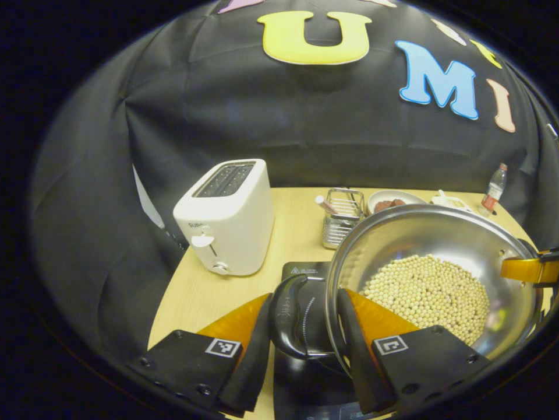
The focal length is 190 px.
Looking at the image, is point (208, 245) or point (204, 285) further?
point (204, 285)

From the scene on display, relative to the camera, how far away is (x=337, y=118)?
46.2 centimetres

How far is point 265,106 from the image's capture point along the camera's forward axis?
451 millimetres

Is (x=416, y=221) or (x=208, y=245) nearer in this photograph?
(x=416, y=221)

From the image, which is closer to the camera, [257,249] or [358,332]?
[358,332]

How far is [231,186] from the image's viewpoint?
330mm

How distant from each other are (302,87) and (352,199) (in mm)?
410

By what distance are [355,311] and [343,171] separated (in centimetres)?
55.3

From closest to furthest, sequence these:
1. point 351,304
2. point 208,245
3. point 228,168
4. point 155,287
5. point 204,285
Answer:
point 351,304
point 208,245
point 204,285
point 228,168
point 155,287

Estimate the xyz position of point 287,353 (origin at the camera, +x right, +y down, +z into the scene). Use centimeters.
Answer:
(0.1, 9.8, 8.1)

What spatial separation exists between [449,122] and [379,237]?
24.67 inches

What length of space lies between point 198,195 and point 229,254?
129mm

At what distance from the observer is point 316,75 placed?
377mm

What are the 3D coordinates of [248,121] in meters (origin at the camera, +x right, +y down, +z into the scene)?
(-0.099, -0.292, 0.483)

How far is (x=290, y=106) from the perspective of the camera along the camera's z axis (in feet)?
1.47

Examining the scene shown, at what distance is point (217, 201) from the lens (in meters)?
0.28

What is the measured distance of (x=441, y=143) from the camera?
0.43 metres

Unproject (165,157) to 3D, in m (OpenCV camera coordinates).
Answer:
(-0.408, -0.205, 0.542)

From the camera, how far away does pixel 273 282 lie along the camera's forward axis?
0.34 m

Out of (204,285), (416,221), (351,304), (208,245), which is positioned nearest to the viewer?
(351,304)

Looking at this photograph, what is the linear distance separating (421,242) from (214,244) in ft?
1.04

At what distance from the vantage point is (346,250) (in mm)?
163

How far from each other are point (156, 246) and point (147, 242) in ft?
0.18
